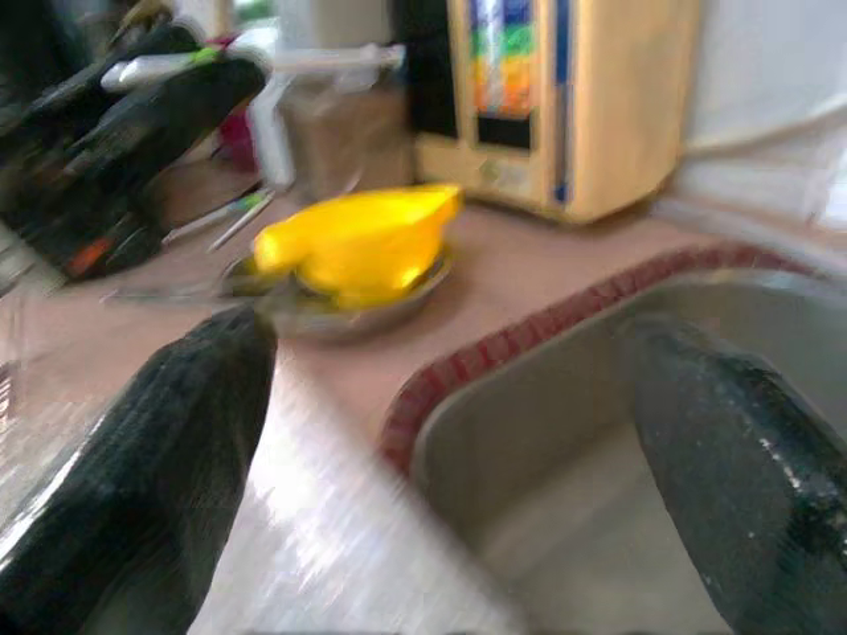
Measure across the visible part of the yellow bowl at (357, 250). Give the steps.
Real size ≈ 12.2 cm
Endpoints: (256, 263), (443, 240)
Apparent size = √((443 − 256)² + (263 − 240)²) = 188 px
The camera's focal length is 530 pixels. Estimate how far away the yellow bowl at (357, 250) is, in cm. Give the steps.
Distance = focal length × real size / apparent size = 530 × 12.2 / 188 = 34.4 cm
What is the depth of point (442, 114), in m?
0.489
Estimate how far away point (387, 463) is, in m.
0.247
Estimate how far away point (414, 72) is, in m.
0.504
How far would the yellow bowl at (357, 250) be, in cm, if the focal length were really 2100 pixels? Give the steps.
Distance = focal length × real size / apparent size = 2100 × 12.2 / 188 = 136.3 cm
